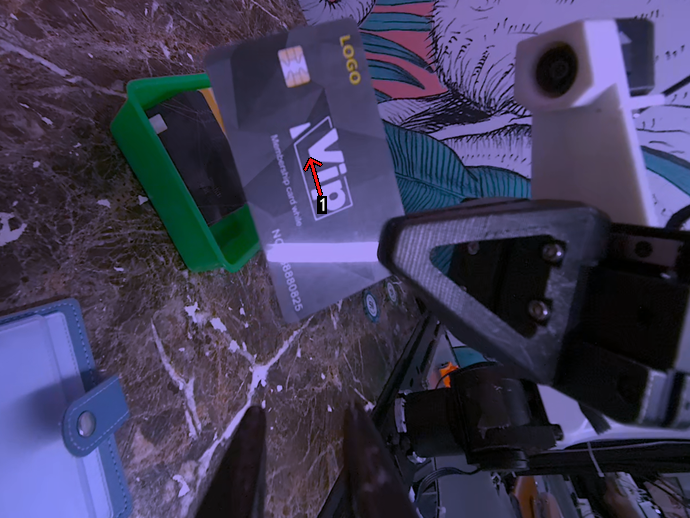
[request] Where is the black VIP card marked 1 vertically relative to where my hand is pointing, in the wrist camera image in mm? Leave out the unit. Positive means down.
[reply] -43
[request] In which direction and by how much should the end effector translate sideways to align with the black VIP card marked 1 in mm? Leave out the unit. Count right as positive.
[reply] 5
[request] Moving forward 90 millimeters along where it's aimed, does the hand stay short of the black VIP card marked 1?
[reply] No.
